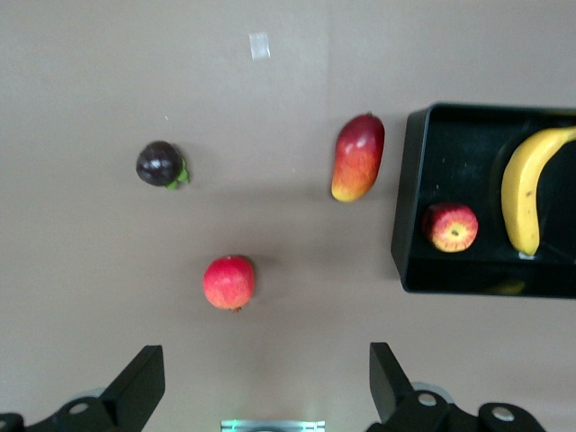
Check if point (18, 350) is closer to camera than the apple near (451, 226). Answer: No.
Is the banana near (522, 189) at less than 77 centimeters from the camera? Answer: Yes.
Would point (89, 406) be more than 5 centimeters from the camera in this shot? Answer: Yes.
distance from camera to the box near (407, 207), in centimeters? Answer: 45.8
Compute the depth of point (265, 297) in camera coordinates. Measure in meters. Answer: 0.576
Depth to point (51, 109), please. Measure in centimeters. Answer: 49.1
